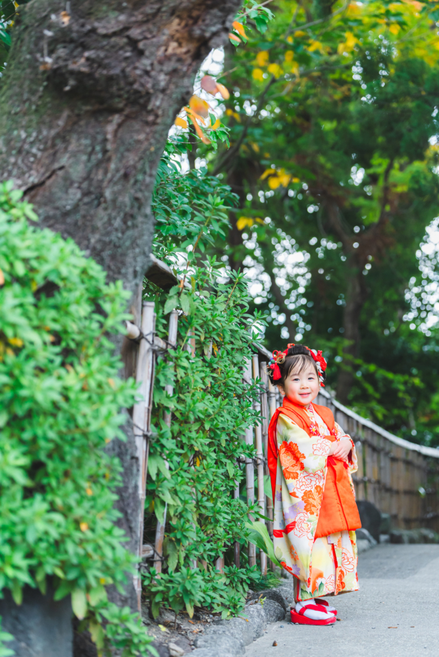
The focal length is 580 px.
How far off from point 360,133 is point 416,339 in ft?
20.7

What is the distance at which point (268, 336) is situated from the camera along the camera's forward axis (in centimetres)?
1290

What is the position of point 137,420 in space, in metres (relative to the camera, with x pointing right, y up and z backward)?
(-0.32, -0.36, -2.25)

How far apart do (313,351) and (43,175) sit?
211 cm

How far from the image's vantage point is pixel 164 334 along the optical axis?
103 inches

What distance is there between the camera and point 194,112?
2.96m

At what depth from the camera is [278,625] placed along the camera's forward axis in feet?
9.94

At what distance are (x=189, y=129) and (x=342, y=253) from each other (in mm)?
8166

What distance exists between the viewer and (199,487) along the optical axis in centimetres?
252

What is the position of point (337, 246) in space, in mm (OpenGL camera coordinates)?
(2322, 1615, -11453)

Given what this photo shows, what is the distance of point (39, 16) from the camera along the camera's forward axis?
74.8 inches

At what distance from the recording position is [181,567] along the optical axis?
2.37 metres

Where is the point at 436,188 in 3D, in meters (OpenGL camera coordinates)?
(3.11, 2.02, -8.34)

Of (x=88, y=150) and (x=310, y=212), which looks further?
(x=310, y=212)

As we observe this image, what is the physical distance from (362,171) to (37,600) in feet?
36.0

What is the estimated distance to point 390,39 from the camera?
328 inches

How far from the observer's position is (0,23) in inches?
121

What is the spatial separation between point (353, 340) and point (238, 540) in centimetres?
806

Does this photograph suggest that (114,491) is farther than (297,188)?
No

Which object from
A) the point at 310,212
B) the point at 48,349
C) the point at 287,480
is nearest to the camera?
the point at 48,349

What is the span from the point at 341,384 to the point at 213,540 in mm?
8131

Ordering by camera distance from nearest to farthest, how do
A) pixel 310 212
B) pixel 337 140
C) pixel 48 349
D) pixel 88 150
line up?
pixel 48 349, pixel 88 150, pixel 337 140, pixel 310 212

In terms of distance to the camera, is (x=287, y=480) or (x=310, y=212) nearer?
(x=287, y=480)
